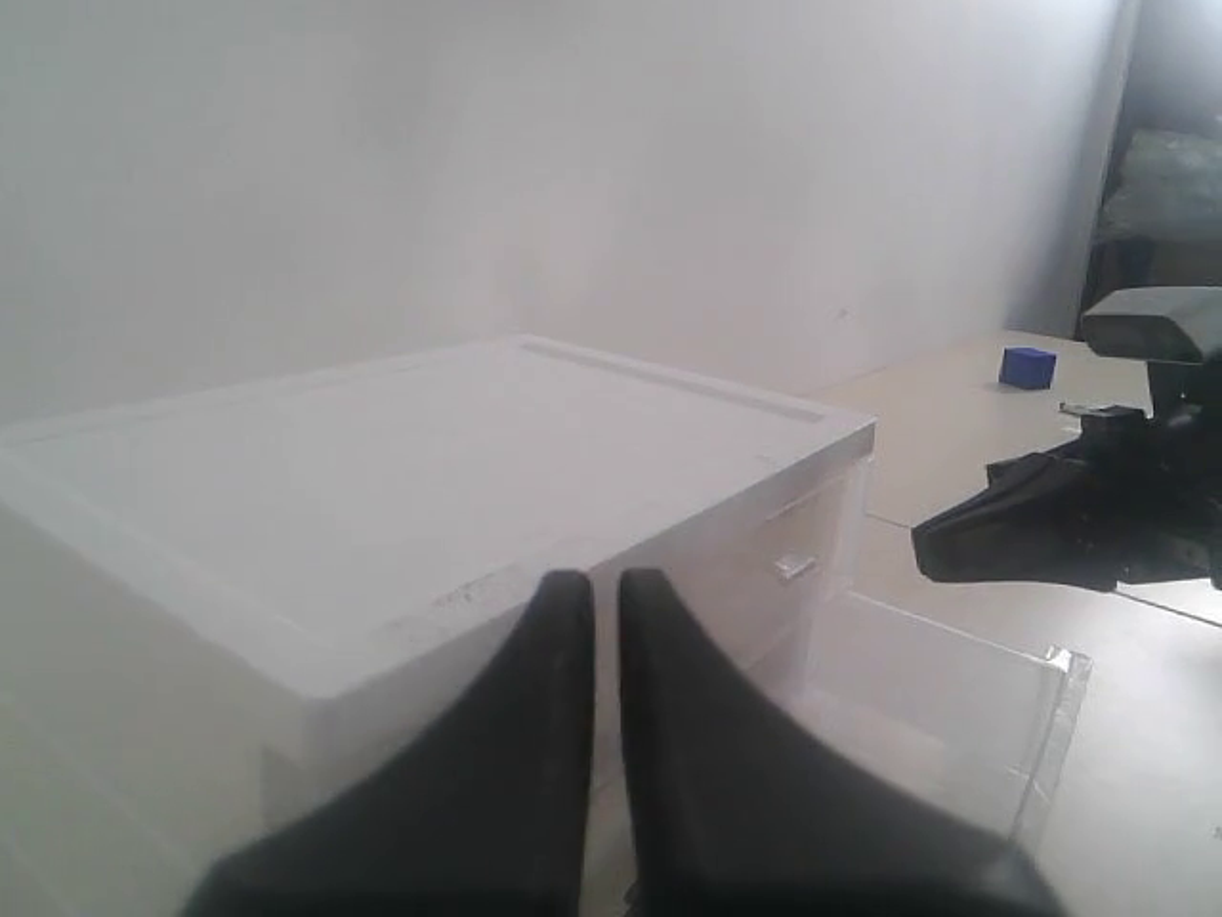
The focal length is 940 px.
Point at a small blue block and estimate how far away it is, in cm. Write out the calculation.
Position in the image: (1030, 365)
Edge pixels: (1001, 365), (1054, 372)
Size in pixels = √((1054 − 1001)² + (372 − 365)²) = 53 px
True size ≈ 7.9 cm
Distance from the camera = focal length × true size / size in pixels = 940 × 7.9 / 53 = 140.1 cm
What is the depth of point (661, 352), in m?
0.980
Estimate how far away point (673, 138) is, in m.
0.893
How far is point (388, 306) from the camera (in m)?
0.686
